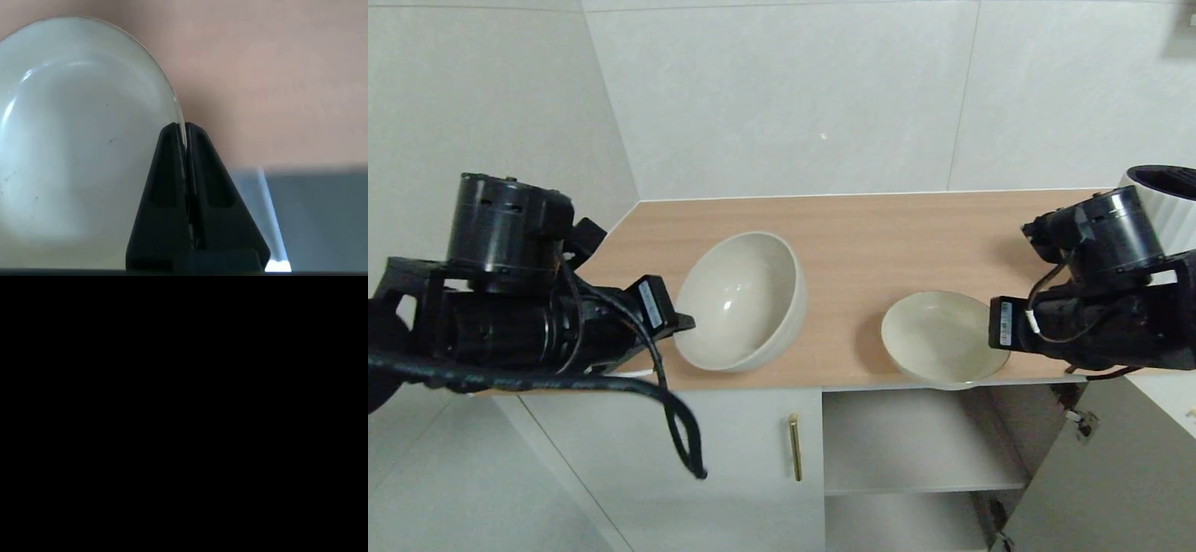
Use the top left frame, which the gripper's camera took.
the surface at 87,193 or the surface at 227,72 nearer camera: The surface at 87,193
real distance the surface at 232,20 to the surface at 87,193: 6 inches
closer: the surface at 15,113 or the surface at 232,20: The surface at 15,113
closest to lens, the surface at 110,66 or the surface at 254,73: The surface at 110,66
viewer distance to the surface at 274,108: 7 inches
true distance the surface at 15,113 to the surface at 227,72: 6 inches
